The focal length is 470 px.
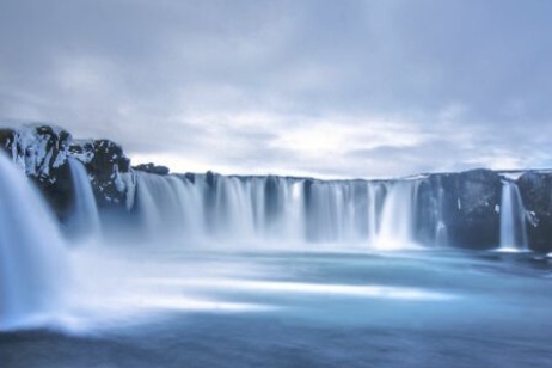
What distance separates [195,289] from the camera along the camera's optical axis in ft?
52.3

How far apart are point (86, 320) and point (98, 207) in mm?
23968

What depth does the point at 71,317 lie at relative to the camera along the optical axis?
1028 cm

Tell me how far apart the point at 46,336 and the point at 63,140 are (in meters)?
15.8

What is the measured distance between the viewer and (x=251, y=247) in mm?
41318

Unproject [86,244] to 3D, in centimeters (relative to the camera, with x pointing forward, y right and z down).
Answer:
(2626, -1067, 345)

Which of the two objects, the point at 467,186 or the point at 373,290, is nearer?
the point at 373,290

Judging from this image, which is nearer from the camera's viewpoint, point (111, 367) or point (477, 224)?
point (111, 367)

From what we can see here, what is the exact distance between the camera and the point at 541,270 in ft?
81.2

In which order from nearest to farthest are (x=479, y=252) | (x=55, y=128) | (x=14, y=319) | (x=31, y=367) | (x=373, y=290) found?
(x=31, y=367)
(x=14, y=319)
(x=373, y=290)
(x=55, y=128)
(x=479, y=252)

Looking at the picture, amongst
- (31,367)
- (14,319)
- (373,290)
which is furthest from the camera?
(373,290)

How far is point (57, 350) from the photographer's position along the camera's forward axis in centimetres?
768

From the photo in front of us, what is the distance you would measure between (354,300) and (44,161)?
50.8 ft

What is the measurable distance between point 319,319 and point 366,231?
38494 mm

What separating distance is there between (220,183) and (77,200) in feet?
70.3

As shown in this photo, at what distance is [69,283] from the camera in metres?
13.5

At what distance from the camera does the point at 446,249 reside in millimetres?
44164

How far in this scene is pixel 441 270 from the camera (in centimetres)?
2498

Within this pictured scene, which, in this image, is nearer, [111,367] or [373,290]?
[111,367]

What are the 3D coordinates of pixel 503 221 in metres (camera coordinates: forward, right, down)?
(42.96, 20.86, 3.54)

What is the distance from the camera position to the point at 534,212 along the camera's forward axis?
41.5 meters

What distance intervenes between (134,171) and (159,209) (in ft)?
13.4

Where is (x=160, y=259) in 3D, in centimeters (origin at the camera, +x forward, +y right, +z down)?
(2731, -677, 450)
